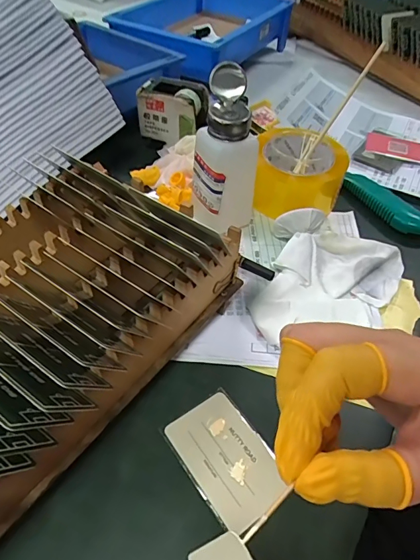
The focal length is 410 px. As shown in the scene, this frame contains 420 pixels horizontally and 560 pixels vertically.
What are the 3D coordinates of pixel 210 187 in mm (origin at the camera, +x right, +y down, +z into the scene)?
(1, -90, 398)

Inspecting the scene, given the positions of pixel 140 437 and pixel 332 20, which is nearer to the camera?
pixel 140 437

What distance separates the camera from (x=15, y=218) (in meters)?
0.34

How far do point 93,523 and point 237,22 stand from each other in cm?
80.8

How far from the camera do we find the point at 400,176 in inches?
20.56

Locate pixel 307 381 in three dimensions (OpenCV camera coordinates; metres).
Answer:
(0.038, 0.040, 0.160)

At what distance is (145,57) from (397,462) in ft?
2.02

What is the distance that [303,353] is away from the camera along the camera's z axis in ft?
0.57

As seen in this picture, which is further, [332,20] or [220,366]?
[332,20]

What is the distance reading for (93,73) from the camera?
44.3 centimetres

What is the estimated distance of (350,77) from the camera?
2.423ft

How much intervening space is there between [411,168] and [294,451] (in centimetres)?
48.9

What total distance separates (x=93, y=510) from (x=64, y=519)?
0.02m

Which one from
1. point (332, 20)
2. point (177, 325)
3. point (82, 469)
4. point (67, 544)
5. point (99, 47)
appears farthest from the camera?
point (332, 20)

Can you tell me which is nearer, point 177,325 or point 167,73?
point 177,325

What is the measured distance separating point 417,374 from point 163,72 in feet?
1.68

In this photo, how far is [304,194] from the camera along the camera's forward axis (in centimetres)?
44.3

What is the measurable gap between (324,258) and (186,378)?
190mm

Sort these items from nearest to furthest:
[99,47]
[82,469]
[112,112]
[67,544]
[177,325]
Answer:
[67,544]
[82,469]
[177,325]
[112,112]
[99,47]

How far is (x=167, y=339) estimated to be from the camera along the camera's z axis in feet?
1.07

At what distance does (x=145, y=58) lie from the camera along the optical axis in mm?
598

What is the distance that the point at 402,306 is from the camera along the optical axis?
389mm

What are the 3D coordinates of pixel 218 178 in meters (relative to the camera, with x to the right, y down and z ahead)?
(0.008, -0.096, 0.386)
